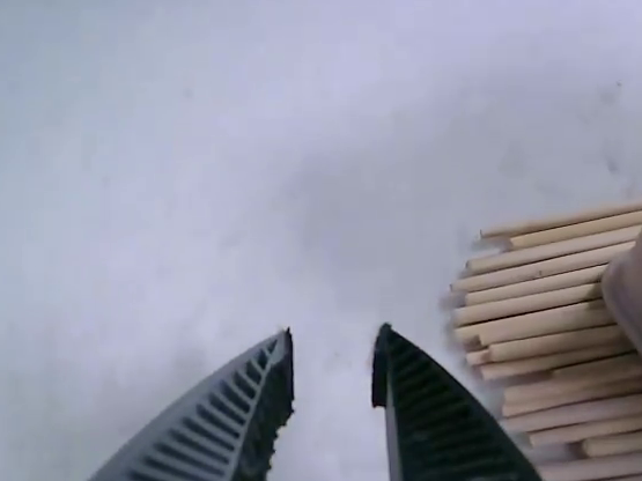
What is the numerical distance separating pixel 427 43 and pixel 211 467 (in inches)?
8.76

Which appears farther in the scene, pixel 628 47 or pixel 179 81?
pixel 179 81

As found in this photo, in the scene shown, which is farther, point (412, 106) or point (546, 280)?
point (412, 106)

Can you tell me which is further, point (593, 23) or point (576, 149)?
point (593, 23)

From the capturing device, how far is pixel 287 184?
22.1 centimetres

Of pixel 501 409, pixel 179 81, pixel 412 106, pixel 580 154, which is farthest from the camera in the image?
pixel 179 81

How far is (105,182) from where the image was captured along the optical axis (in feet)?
0.784

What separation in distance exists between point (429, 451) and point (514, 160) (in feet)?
0.489

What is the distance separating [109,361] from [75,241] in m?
0.060

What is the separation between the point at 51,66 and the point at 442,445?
29.2cm

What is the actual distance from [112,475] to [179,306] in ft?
0.389

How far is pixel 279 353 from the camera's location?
0.394ft

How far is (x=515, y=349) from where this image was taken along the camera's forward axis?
0.162m

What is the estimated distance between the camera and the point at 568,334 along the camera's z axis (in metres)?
0.162

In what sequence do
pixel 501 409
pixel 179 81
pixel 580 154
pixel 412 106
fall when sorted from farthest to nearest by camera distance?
pixel 179 81 > pixel 412 106 > pixel 580 154 > pixel 501 409

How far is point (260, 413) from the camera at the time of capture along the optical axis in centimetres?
10.3

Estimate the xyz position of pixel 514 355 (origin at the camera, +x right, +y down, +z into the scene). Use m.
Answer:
(0.060, 0.036, 0.162)

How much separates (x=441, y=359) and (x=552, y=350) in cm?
3.4

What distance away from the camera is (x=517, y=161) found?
0.684 feet

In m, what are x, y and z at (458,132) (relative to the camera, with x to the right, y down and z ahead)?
(0.058, -0.046, 0.221)

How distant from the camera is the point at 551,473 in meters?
0.148

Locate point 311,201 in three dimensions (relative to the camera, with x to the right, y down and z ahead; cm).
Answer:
(-0.4, -1.6, 21.5)

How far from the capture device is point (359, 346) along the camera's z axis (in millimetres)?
180
